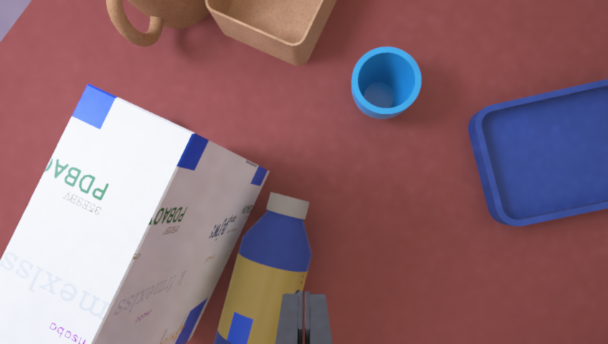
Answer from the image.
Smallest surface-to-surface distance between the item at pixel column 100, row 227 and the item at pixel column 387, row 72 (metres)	0.083
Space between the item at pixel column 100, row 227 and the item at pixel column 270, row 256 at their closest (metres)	0.007
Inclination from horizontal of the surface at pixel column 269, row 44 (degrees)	90
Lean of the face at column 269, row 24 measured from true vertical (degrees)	90
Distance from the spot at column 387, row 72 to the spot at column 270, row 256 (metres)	0.166
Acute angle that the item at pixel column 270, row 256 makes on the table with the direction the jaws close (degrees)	76
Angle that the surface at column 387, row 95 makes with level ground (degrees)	0
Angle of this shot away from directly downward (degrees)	6
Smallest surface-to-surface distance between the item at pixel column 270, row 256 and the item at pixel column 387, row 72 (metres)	0.078
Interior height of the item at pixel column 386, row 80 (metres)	0.045
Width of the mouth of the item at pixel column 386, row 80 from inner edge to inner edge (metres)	0.040
